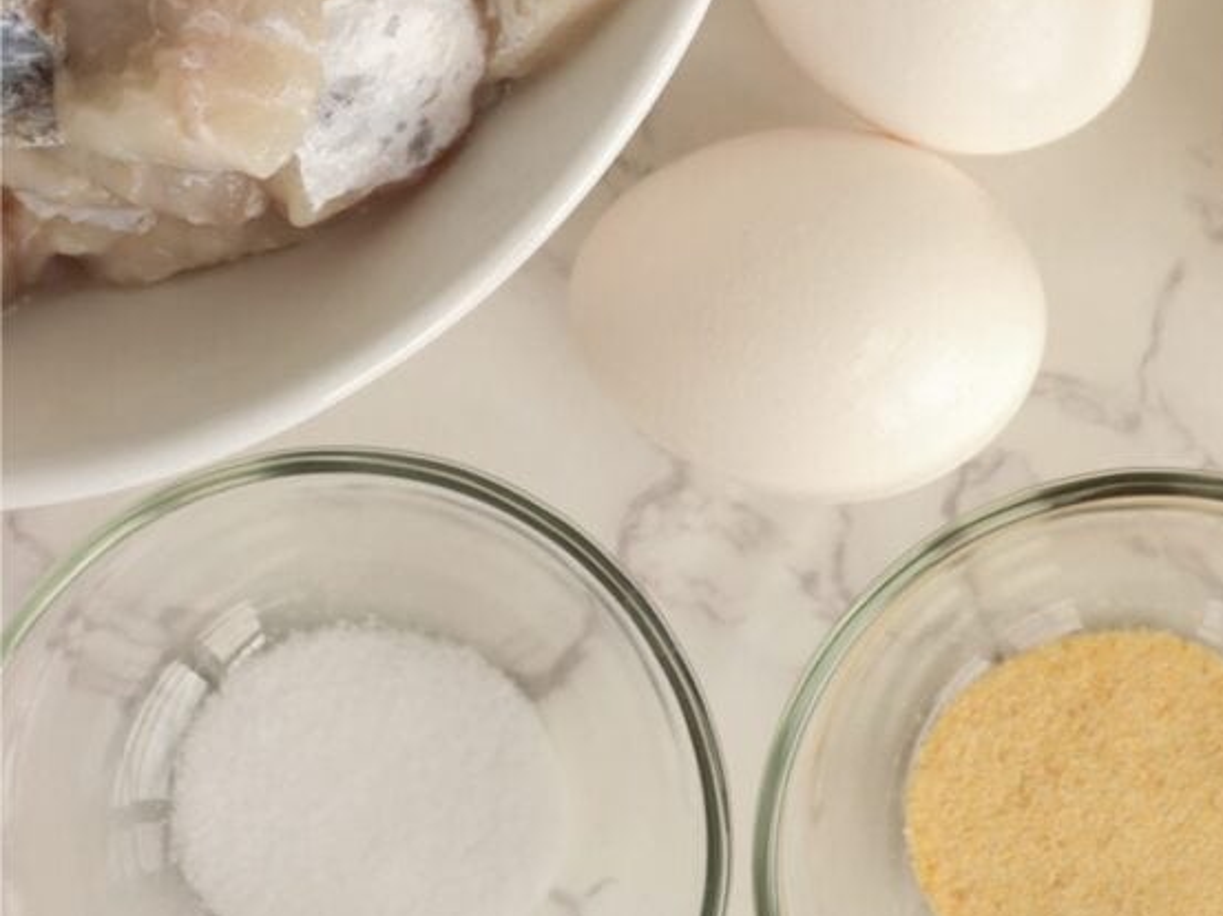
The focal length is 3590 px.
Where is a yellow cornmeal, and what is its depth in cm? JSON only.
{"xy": [1120, 826], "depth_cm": 47.4}
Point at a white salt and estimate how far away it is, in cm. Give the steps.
Location: (368, 806)
Opposite edges: (173, 793), (562, 819)
Size in the image = sqrt((562 - 173)**2 + (819 - 793)**2) = 390 px
Actual size ~ 5.2 cm
Depth = focal length * actual size / size in the image = 3590 * 5.2 / 390 = 47.9 cm
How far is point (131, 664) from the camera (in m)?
0.487
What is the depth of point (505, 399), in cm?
47.4
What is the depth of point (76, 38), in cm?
38.6
